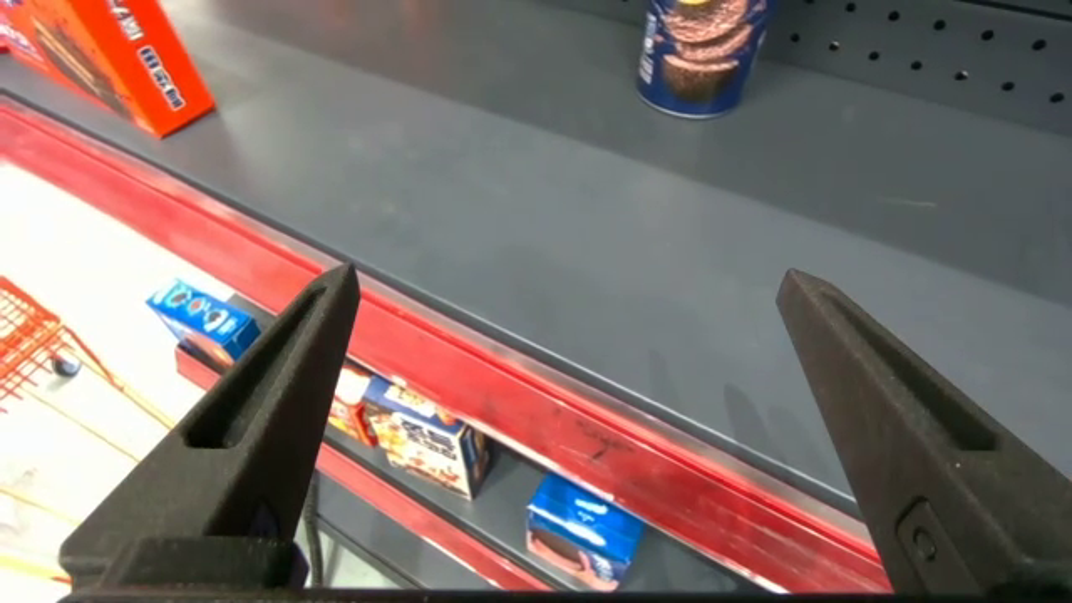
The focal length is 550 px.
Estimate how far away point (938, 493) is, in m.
0.08
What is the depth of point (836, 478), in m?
0.19
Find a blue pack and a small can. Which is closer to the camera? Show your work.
Blue pack: pixel (587, 535), depth: about 42.8 cm
Small can: pixel (700, 32), depth: about 30.2 cm
Depths: 30.2 < 42.8
Closer to the camera: small can
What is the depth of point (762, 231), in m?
0.27
